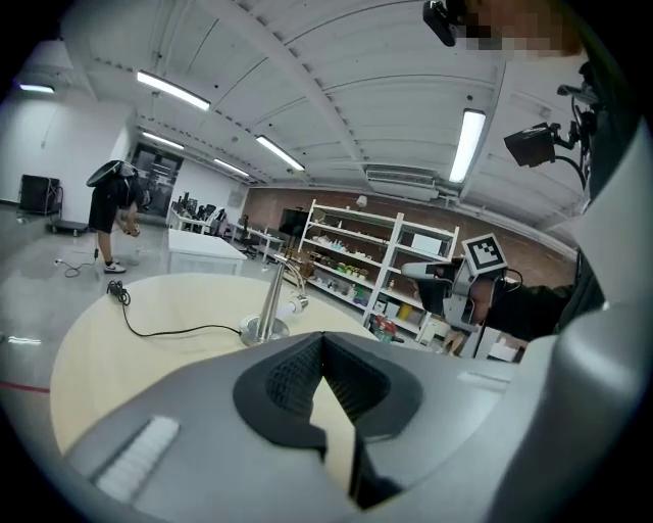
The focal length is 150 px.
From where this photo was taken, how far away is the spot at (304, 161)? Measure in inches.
141.1 in

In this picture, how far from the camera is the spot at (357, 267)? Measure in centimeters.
353.4 cm

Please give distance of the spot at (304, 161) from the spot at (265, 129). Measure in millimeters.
1321 mm

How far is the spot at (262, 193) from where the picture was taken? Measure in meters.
5.757 m

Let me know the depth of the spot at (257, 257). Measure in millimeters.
4689 mm

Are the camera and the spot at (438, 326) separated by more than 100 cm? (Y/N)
Y

